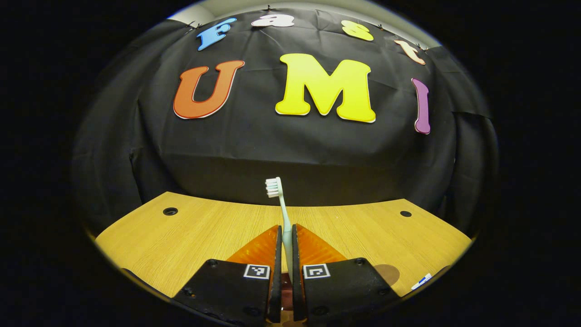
- lens-to-pale toothbrush @ (x=277, y=194) distance: 15.1 centimeters
- est. distance the spot at (x=344, y=201) to the pale toothbrush @ (x=277, y=194): 37.8 centimeters
- the spot at (x=304, y=123) camera depth: 40.4 centimeters
- the spot at (x=344, y=201) observed depth: 45.6 centimeters
- the spot at (x=324, y=73) depth (from camera): 38.7 centimeters
- 3D dist the spot at (x=356, y=133) to the spot at (x=304, y=123): 17.3 centimeters
